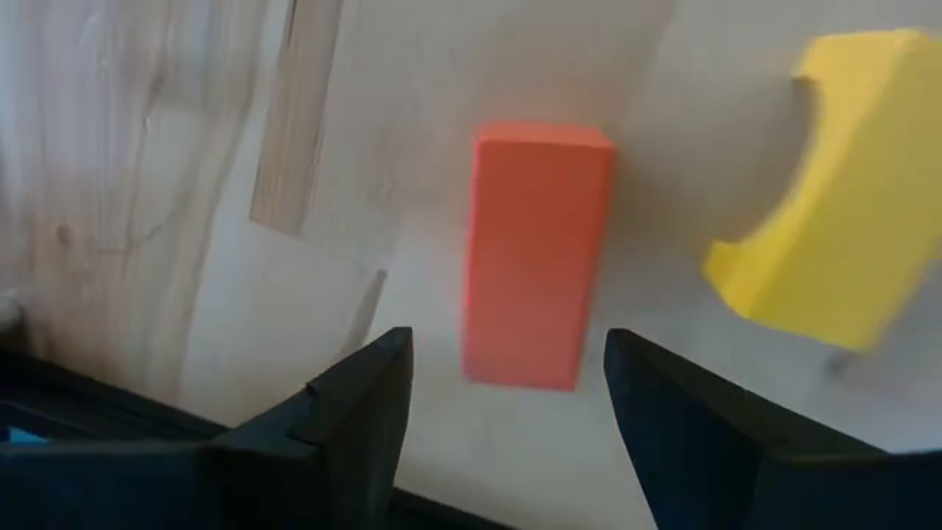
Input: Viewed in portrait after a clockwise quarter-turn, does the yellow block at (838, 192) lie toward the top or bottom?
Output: Bottom.
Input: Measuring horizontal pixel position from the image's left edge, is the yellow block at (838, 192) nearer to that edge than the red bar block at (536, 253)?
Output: No.
